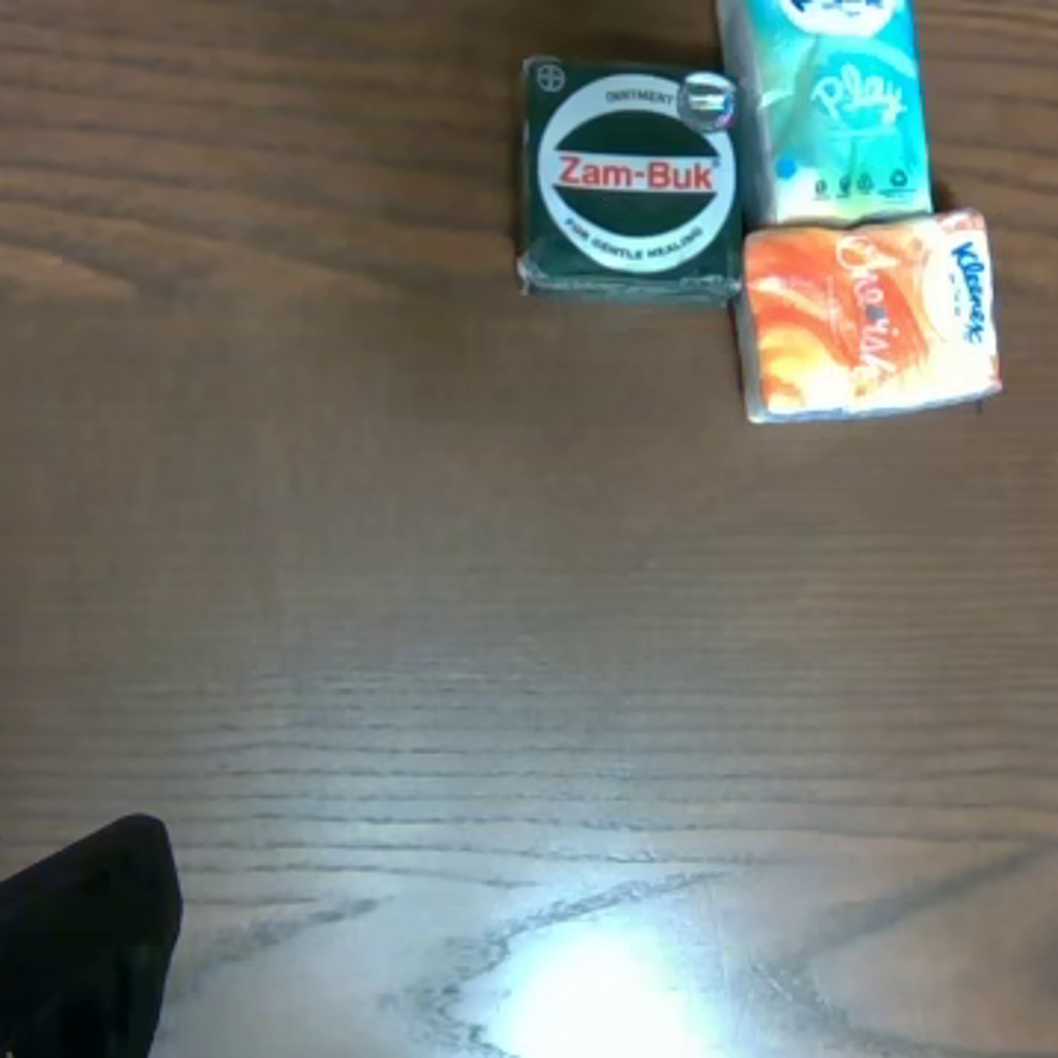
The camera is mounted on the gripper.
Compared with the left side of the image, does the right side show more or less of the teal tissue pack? more
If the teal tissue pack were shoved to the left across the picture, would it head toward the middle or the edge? the middle
